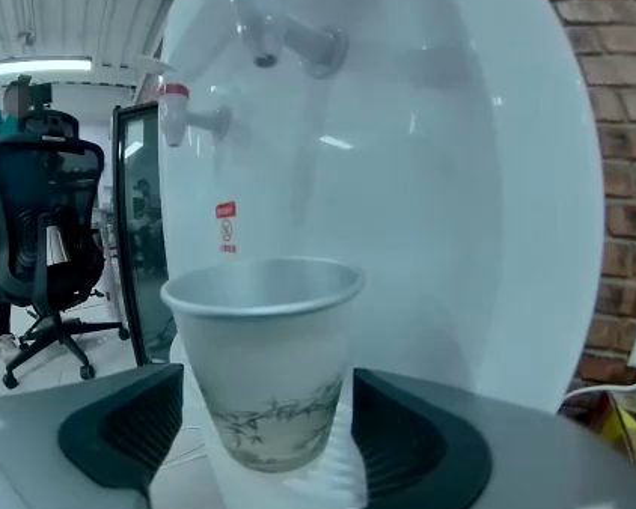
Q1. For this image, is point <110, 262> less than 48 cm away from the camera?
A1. no

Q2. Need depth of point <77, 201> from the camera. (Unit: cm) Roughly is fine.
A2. 62 cm

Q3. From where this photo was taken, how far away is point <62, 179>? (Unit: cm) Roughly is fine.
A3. 53 cm

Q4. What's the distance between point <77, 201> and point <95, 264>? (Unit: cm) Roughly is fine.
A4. 30 cm

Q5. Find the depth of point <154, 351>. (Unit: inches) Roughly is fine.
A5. 27 in

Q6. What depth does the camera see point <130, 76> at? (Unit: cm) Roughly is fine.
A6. 184 cm

